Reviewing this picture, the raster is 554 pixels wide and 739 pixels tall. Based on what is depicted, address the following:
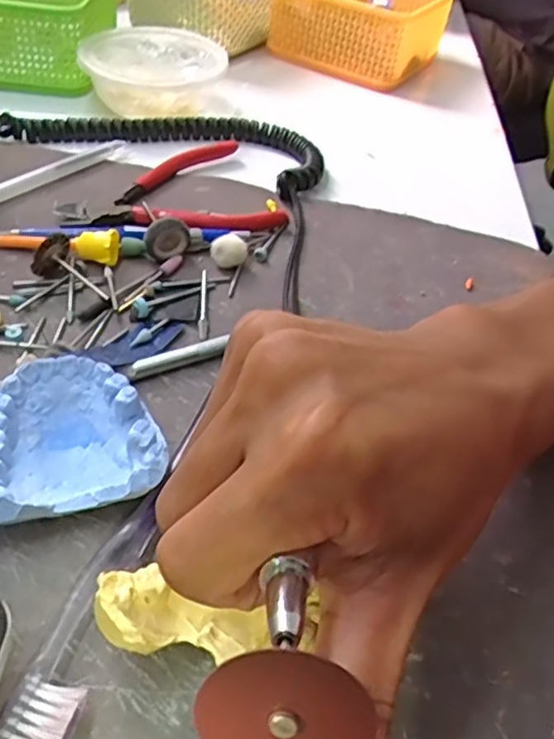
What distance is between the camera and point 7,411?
9.15 inches

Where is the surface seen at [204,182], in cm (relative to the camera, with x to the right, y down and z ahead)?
(-4.6, -11.8, 40.0)

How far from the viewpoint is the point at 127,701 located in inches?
7.88

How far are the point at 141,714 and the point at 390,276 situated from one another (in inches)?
9.50

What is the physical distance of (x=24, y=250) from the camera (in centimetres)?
33.0

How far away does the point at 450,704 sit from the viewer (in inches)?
8.36

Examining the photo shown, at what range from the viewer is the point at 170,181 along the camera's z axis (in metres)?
0.402

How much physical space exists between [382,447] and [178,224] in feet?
0.697

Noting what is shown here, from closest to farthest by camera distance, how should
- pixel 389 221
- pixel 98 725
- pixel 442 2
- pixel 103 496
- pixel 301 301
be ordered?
1. pixel 98 725
2. pixel 103 496
3. pixel 301 301
4. pixel 389 221
5. pixel 442 2

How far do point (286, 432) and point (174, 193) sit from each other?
0.925 feet

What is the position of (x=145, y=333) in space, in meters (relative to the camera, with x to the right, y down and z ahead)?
(-0.060, -0.017, 0.296)

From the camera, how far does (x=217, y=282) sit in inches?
13.13

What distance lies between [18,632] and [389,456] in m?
0.133

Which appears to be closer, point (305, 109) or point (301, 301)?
point (301, 301)

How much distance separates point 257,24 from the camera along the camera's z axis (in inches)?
21.43

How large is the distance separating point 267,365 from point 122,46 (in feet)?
1.241

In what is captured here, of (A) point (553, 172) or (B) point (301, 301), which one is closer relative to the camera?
(B) point (301, 301)

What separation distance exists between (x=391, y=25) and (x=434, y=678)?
17.89 inches

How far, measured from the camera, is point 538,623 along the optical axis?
9.25 inches

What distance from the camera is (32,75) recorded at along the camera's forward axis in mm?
448

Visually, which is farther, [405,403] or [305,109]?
[305,109]

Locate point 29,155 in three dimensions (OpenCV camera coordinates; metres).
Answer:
(-0.159, -0.137, 0.401)

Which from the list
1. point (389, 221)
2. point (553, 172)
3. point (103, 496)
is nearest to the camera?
point (103, 496)
